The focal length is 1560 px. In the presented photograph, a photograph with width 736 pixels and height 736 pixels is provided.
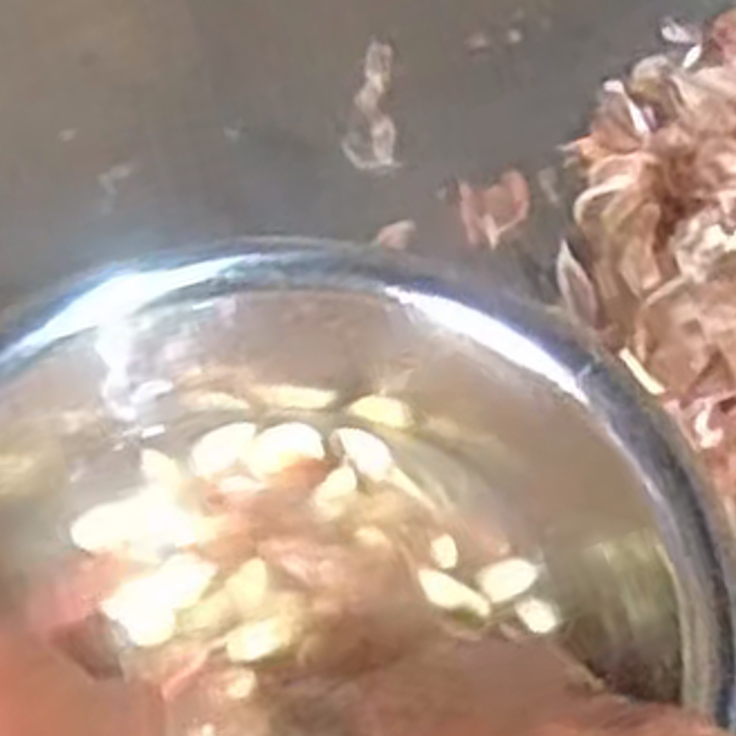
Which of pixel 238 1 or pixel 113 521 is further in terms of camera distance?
pixel 238 1

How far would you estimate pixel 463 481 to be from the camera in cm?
59.4

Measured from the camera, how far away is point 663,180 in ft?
2.327

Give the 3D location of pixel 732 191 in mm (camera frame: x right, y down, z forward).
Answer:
(156, -75, 659)

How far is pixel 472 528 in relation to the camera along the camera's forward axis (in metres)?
0.585

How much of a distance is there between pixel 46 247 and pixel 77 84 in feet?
0.344

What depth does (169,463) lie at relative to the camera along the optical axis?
0.595m

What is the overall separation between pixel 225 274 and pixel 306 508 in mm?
94

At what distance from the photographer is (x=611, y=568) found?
0.561 metres

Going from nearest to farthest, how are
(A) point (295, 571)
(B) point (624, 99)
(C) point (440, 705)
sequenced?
1. (C) point (440, 705)
2. (A) point (295, 571)
3. (B) point (624, 99)

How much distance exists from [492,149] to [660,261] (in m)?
0.122

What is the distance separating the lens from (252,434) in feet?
1.980

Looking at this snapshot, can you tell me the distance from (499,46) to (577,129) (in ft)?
0.246

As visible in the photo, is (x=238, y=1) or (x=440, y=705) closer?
(x=440, y=705)

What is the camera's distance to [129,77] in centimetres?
75.1

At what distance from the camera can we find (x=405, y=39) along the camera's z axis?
785 mm

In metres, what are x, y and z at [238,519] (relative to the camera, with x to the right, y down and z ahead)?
(-0.047, 0.056, 0.579)

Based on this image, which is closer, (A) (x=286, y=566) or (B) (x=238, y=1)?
(A) (x=286, y=566)

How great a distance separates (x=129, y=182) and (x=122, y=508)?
191mm

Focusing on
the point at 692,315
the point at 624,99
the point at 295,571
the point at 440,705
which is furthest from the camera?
the point at 624,99

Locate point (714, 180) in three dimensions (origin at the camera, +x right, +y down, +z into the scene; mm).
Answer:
(149, -81, 663)

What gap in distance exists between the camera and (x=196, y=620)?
0.557 m

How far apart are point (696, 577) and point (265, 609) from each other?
6.18 inches
